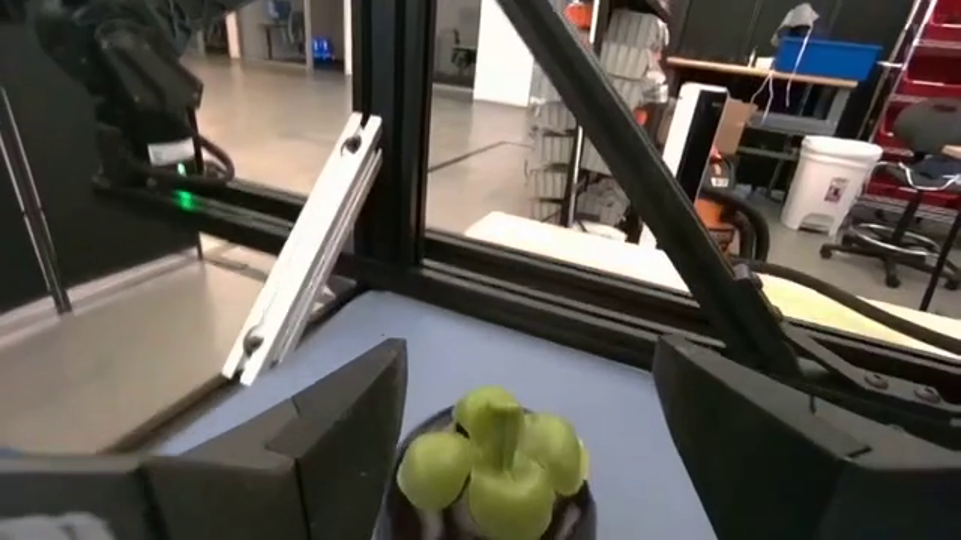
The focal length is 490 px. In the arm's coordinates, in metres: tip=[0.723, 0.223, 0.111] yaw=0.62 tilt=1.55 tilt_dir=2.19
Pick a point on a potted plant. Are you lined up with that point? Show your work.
Potted plant: pixel (488, 485)
Where the gripper would land, going straight down: (521, 426)
Offset right in the image ≈ -0.008 m
Offset up in the image ≈ -0.014 m
Image right, in the arm's axes = (cos(yaw), sin(yaw)) = (cos(0.62), sin(0.62)) = (0.814, 0.581)
Image up, in the arm's axes = (-sin(yaw), cos(yaw)) = (-0.581, 0.814)
Move = offset right × image right + offset up × image up = -0.008 × (0.814, 0.581) + (-0.014) × (-0.581, 0.814) = (0.002, -0.016) m
Goal = tip + move = (0.723, 0.223) + (0.002, -0.016) = (0.725, 0.207) m
Distance to move = √(0.002² + (-0.016)²) = 0.016 m
Lined up (within 0.02 m)? 0.016 < 0.02, so yes
